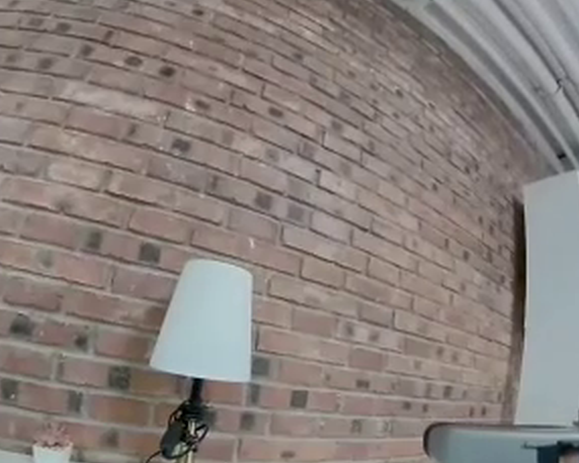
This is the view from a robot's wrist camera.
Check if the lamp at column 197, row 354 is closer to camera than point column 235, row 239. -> yes
